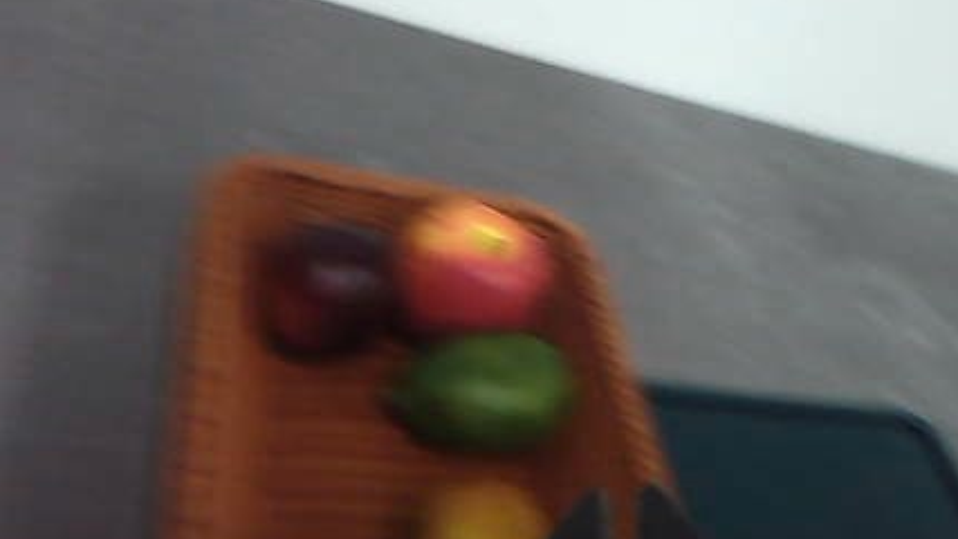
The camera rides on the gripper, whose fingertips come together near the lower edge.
TCP advance needed to reach the green fruit at column 485, row 389 ... 29.4 cm
left or right from the fingertips to the dark purple fruit at column 321, row 284 ... left
lateral correction for the red apple ... left
lateral gap from the fingertips to the green fruit at column 485, row 389 ... left by 6.2 cm
the basket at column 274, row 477 distance to camera ... 42.0 cm
forward reach from the gripper tips to the red apple ... 34.1 cm
